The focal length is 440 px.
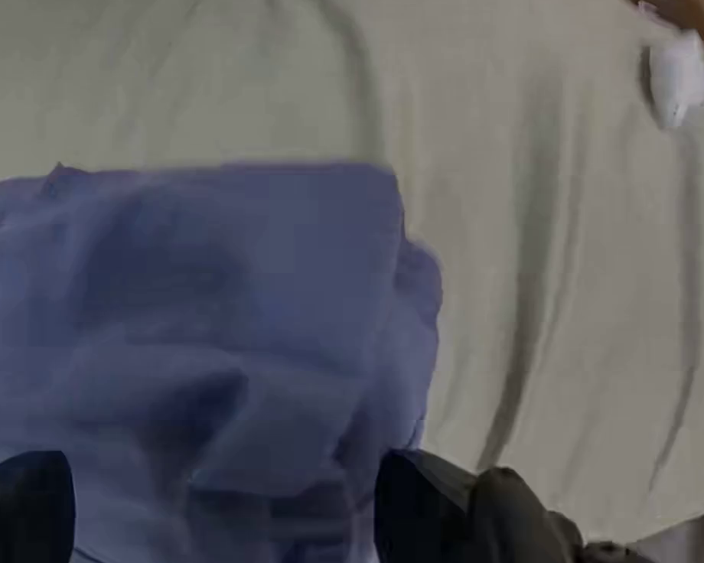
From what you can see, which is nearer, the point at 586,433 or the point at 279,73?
the point at 586,433

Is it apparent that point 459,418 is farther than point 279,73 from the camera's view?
No

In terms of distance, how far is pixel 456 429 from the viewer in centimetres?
17.5

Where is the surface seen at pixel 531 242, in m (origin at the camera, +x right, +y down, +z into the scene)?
(0.094, -0.019, 0.217)

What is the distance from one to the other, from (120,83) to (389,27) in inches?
7.53

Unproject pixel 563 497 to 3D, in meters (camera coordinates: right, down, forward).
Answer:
(0.100, 0.092, 0.168)

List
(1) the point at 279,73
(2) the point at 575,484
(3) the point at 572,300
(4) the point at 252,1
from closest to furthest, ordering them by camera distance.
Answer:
1. (2) the point at 575,484
2. (3) the point at 572,300
3. (1) the point at 279,73
4. (4) the point at 252,1

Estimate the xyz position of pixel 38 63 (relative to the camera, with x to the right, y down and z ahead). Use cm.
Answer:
(-22.7, -17.3, 24.1)

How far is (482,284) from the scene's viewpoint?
0.667ft

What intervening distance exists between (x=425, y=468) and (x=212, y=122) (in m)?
0.205

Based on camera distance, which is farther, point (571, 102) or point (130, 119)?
point (571, 102)

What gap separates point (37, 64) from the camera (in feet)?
0.789

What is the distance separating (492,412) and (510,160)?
0.138m

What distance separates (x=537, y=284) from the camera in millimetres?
207

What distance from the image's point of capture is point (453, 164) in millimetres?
231

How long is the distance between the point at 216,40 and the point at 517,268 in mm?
237

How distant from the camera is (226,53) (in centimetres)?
25.3

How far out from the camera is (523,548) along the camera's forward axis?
0.071m

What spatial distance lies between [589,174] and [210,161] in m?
0.224

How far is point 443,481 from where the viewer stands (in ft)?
0.334

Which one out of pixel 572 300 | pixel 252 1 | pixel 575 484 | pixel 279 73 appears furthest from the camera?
pixel 252 1

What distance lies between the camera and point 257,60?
0.826 ft

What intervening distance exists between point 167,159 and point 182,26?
134 millimetres
